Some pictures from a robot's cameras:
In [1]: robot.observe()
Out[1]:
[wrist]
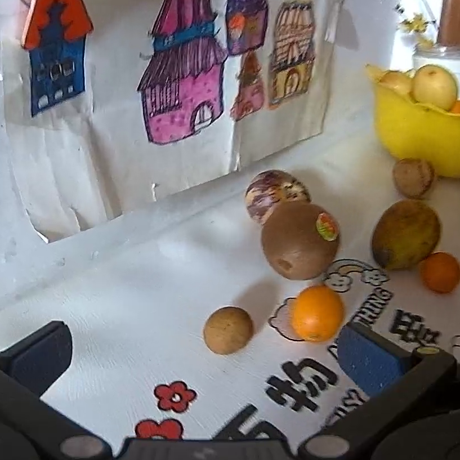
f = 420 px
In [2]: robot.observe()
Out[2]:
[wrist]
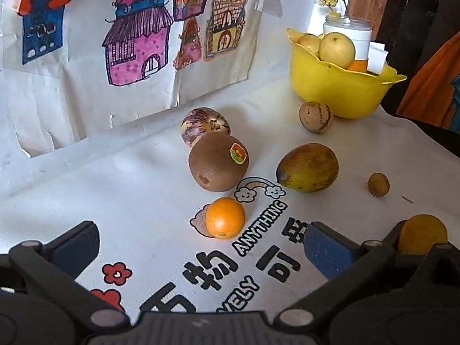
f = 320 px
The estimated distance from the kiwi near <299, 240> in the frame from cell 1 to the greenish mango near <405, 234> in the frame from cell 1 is 9.0 centimetres.
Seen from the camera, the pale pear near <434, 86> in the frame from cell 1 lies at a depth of 38.0 centimetres.
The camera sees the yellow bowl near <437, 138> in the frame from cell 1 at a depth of 41.9 centimetres.
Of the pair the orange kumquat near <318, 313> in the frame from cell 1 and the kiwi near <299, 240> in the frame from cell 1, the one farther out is the kiwi.
